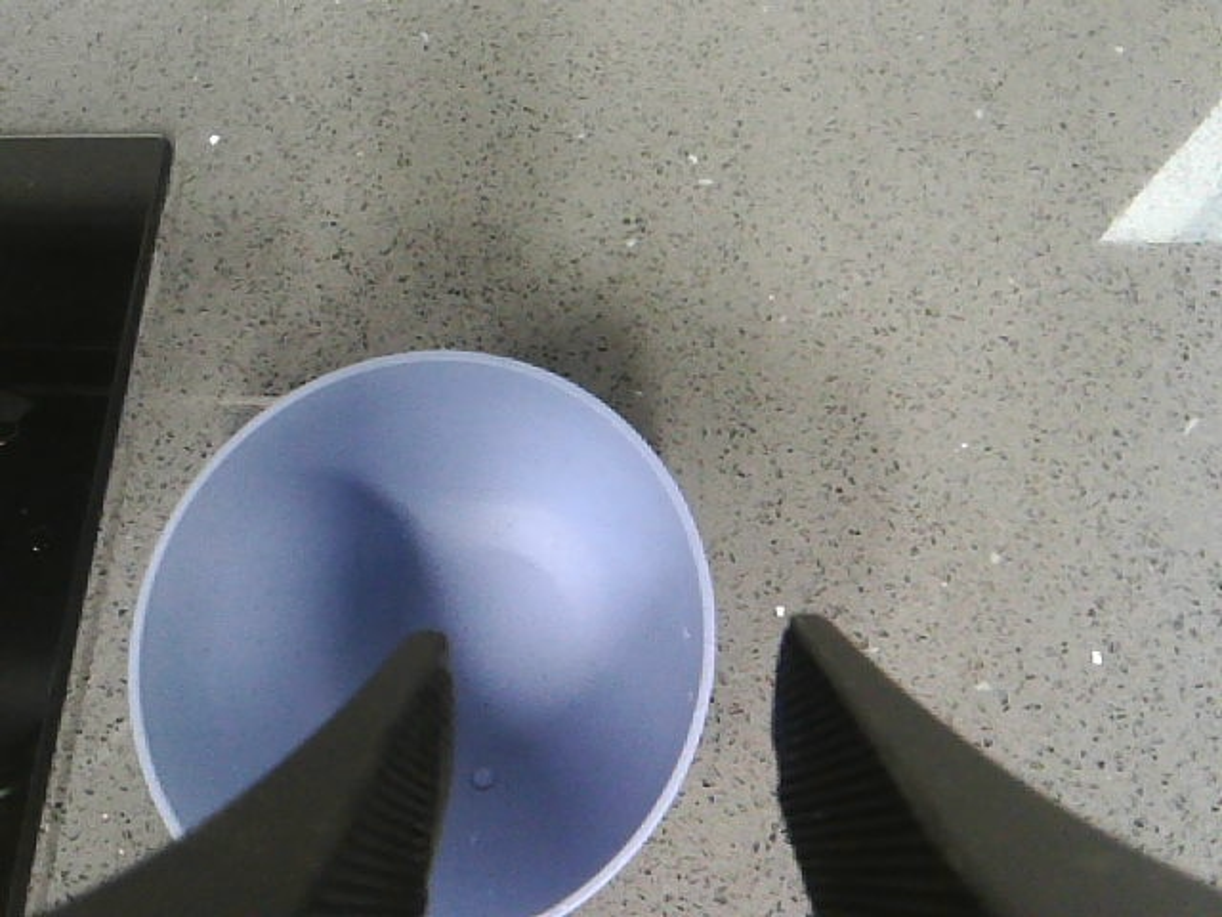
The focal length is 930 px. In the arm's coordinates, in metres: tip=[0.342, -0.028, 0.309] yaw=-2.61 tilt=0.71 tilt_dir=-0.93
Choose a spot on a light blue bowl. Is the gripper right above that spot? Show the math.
Light blue bowl: pixel (461, 495)
Where the gripper would land: (672, 729)
Error right in the picture ≈ -0.065 m
Error up in the picture ≈ 0.074 m
Picture right, in the arm's axes = (cos(yaw), sin(yaw)) = (cos(-2.61), sin(-2.61)) = (-0.862, -0.507)
Picture up, in the arm's axes = (-sin(yaw), cos(yaw)) = (0.507, -0.862)
Move = error right × picture right + error up × picture up = -0.065 × (-0.862, -0.507) + 0.074 × (0.507, -0.862) = (0.094, -0.031) m
New position = tip + move = (0.342, -0.028) + (0.094, -0.031) = (0.436, -0.059) m
Length of the move = √(0.094² + (-0.031)²) = 0.099 m
Lined up (within 0.02 m)? 0.099 ≥ 0.02, so no
